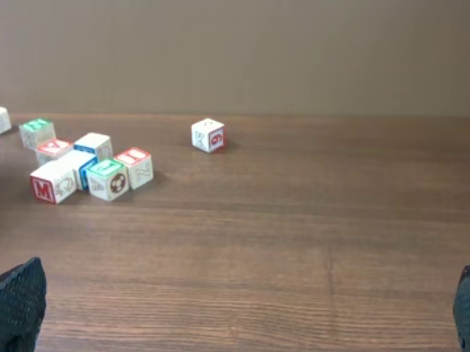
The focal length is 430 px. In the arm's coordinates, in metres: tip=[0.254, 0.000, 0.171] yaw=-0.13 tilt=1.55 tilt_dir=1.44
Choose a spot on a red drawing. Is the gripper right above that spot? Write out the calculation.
Red drawing: at (42, 188)
Where the gripper would land: below the image
Gap right in the image ≈ -0.209 m
Gap up in the image ≈ 0.288 m
Image right, in the arm's axes = (cos(yaw), sin(yaw)) = (cos(-0.13), sin(-0.13)) = (0.992, -0.130)
Image up, in the arm's axes = (-sin(yaw), cos(yaw)) = (0.130, 0.992)
Move = gap right × image right + gap up × image up = -0.209 × (0.992, -0.130) + 0.288 × (0.130, 0.992) = (-0.170, 0.313) m
Target = tip + move = (0.254, 0.000) + (-0.170, 0.313) = (0.084, 0.313) m
Length of the move = √((-0.170)² + 0.313²) = 0.356 m
Lined up (within 0.02 m)? 0.356 ≥ 0.02, so no
